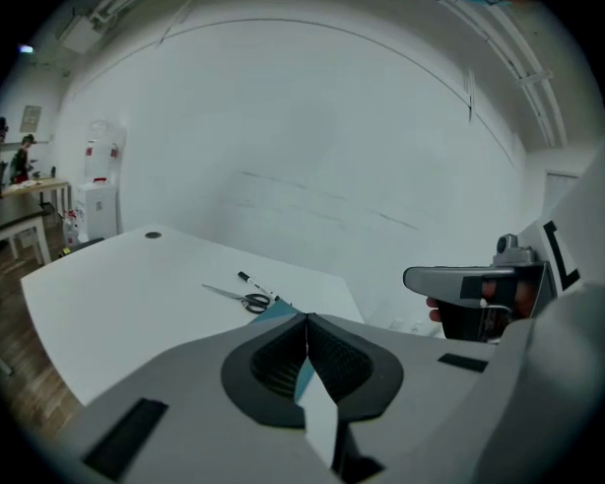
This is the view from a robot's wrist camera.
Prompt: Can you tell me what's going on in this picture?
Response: A fisheye view over a gripper's dark jaws shows a white table with scissors and a pen-like item by a plain wall, with a hand in another grey device on the right and someone at a bench in the background.

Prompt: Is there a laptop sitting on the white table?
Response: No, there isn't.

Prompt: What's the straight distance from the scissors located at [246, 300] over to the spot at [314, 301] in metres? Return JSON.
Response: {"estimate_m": 0.192}

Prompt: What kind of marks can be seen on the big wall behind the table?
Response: The wall has a few faint, streaky grey scuff lines.

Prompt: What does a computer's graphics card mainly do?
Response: It mainly renders the images and video that appear on the screen.

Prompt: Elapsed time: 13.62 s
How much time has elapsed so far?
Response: The elapsed time is 13.62 seconds.

